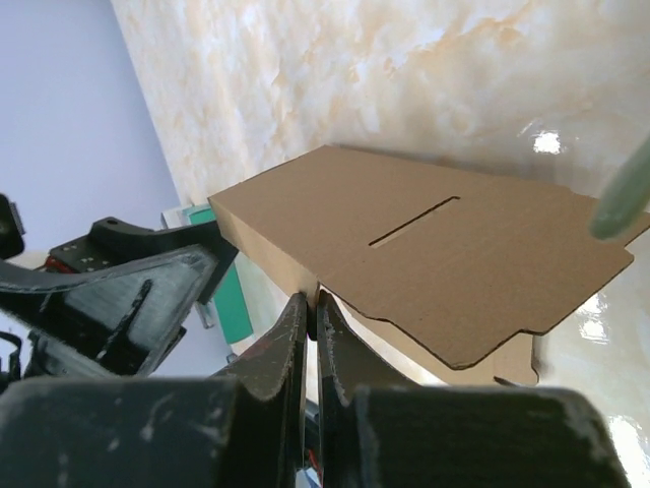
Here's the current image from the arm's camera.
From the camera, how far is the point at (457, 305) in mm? 100
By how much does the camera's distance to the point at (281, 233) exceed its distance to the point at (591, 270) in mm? 54
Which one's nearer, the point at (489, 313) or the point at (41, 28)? point at (489, 313)
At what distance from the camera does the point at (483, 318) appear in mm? 95
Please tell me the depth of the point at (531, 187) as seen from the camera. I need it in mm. 144
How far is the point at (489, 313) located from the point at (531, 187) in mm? 71
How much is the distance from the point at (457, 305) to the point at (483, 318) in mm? 7
